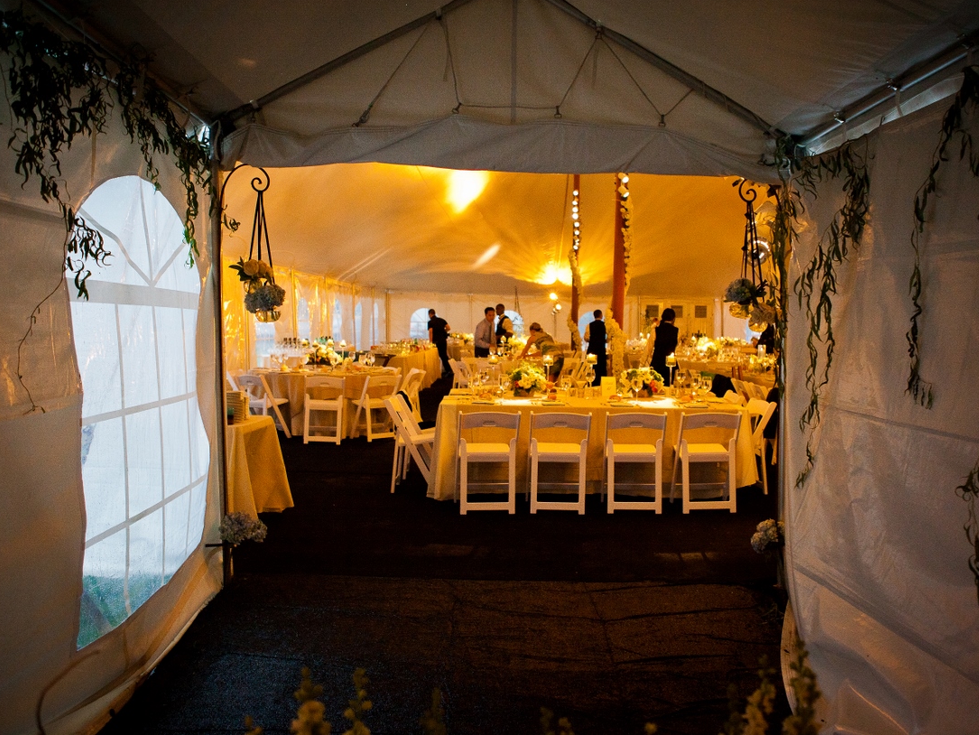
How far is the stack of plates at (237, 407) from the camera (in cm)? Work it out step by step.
Edges: (237, 391), (237, 423)
True size ~ 23.3 cm
Apparent size = 423 - 391 = 32 px
Focal length ~ 660 px
Depth = focal length * true size / apparent size = 660 * 23.3 / 32 = 480.6 cm
